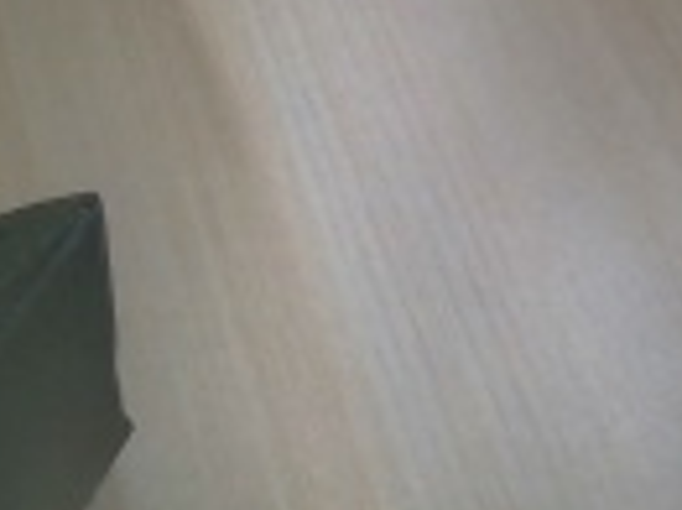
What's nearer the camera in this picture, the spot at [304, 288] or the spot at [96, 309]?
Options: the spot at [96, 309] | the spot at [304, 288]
the spot at [96, 309]
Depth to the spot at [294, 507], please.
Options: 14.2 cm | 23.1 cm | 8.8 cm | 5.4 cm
14.2 cm
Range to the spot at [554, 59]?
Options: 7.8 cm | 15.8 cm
15.8 cm
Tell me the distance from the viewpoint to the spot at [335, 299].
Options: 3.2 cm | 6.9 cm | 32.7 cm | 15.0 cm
15.0 cm
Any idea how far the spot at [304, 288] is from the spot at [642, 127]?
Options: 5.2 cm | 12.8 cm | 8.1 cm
5.2 cm
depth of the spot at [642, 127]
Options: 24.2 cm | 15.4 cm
15.4 cm
